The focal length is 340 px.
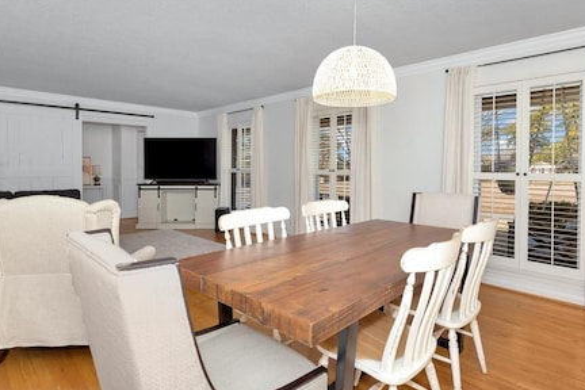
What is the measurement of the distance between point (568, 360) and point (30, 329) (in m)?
3.19

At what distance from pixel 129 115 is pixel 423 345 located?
664 cm

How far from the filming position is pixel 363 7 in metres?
2.35

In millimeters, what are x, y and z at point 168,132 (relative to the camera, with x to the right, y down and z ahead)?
(-2498, -1325, 7153)

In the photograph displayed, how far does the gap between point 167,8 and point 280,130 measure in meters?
3.08

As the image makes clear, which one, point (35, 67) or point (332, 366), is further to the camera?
point (35, 67)

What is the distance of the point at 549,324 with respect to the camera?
250 centimetres

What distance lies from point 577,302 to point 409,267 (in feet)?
8.99

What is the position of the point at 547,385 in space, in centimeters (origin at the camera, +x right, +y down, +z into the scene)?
(139, 102, 182)

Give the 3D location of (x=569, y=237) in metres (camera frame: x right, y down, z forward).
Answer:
(2.42, 0.37, 2.82)

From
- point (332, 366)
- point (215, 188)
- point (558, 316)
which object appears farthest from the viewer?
point (215, 188)

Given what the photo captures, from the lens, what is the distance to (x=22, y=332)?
216cm

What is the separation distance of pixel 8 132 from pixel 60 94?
90cm

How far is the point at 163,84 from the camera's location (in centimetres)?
494

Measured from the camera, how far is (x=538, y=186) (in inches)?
116

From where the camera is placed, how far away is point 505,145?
313 centimetres

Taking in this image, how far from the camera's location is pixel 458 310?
1.73 metres

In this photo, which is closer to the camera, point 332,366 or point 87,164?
point 332,366

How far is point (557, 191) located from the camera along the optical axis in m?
2.85

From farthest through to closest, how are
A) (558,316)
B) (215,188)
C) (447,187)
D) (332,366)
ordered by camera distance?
(215,188)
(447,187)
(558,316)
(332,366)

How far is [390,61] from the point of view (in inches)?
141

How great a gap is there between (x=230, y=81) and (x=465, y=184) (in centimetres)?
327

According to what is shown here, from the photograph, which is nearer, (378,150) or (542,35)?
(542,35)
